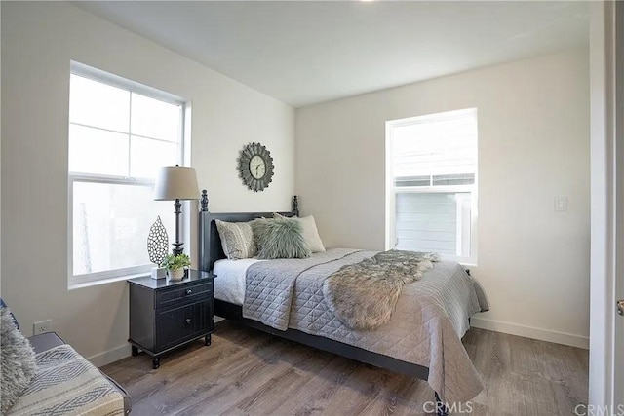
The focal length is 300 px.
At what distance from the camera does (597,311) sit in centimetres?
121

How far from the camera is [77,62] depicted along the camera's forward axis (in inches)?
83.6

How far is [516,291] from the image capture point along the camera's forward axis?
9.23 ft

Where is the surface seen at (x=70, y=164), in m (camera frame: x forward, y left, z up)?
(2.18, 1.73, 0.31)

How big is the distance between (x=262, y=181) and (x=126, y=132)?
150 cm

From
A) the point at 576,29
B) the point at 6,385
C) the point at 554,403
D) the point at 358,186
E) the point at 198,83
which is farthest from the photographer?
the point at 358,186

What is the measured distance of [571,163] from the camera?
2586 millimetres

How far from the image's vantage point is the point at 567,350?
2.50m

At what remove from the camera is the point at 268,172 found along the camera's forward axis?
3734 millimetres

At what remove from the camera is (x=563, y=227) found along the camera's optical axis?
262 centimetres

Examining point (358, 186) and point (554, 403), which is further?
point (358, 186)

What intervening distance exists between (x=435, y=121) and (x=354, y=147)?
3.10 ft

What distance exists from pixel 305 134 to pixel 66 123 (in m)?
2.62

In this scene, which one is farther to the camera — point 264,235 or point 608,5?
point 264,235

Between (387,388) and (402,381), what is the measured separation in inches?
5.6

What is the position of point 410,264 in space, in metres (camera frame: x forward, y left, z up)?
(2.35, -0.76, -0.44)

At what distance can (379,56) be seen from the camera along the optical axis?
2709 mm

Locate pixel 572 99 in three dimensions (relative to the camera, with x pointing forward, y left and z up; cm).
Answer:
(257, -220, 91)

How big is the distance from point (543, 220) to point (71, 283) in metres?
3.82

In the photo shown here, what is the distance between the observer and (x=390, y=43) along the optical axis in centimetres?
247

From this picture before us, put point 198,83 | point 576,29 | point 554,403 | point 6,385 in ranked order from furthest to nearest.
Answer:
point 198,83 > point 576,29 > point 554,403 > point 6,385

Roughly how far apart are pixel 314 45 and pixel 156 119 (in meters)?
1.55

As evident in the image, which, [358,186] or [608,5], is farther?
[358,186]
